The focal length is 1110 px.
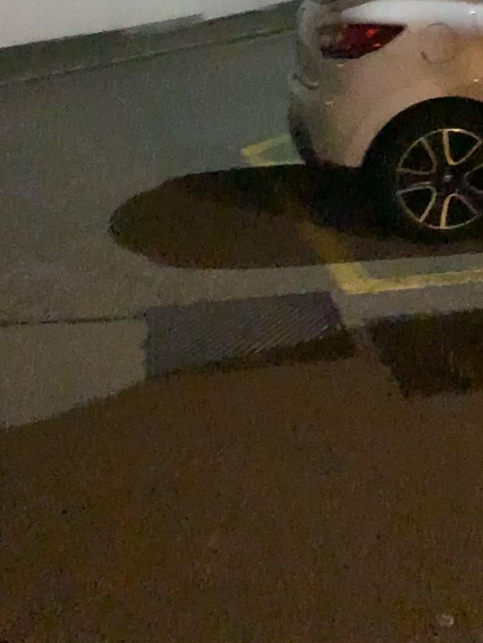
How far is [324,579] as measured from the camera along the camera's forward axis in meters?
2.51

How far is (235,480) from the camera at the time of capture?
2.96 m

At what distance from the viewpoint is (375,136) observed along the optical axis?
4.59 m

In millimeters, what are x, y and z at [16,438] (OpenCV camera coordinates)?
(-656, 339, 3303)

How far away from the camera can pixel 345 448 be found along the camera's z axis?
3081 millimetres

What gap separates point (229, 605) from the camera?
8.06 feet

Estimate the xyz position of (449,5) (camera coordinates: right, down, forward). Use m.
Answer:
(0.87, -1.32, 4.53)

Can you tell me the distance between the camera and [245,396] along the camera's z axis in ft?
11.3

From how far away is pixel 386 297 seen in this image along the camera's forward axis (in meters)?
4.13

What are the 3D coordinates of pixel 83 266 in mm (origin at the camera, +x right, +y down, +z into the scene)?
(-665, -234, 4714)

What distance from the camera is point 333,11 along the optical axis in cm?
468

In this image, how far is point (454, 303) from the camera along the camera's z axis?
13.3ft
